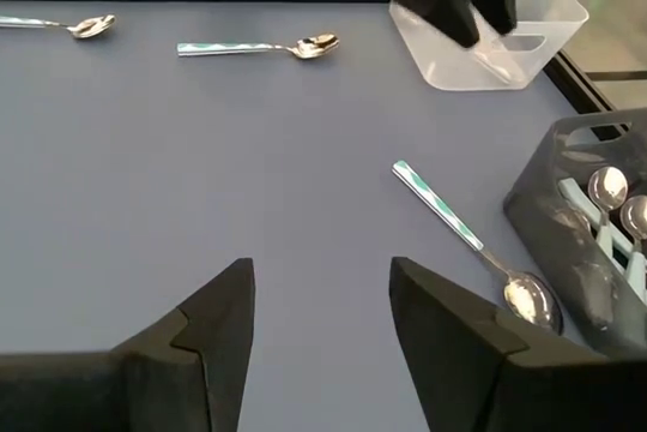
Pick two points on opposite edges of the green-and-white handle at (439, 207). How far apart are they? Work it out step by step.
True span ≈ 10.1 cm
Edge pixels: (395, 163), (482, 250)
Apparent span = √((482 − 395)² + (250 − 163)²) = 123 px
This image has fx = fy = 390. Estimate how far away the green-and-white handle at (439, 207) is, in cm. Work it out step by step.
Distance = focal length × true span ÷ apparent span = 390 × 10.1 ÷ 123 = 32.0 cm
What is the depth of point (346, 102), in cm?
40.3
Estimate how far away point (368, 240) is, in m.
0.312
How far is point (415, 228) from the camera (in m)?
0.321
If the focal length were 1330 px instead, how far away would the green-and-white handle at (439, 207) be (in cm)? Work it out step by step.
Distance = focal length × true span ÷ apparent span = 1330 × 10.1 ÷ 123 = 109.2 cm
